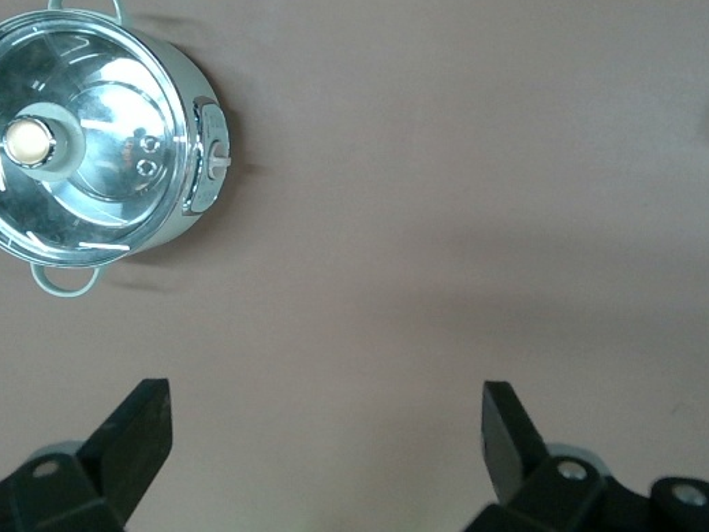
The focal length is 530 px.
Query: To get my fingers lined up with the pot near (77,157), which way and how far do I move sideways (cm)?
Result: left by 24.1
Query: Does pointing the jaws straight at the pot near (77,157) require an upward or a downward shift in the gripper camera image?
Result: up
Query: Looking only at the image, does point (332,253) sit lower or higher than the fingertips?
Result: higher
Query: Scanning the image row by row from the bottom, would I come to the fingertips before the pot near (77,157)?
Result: yes
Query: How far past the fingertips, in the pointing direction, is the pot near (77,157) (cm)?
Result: 31.2
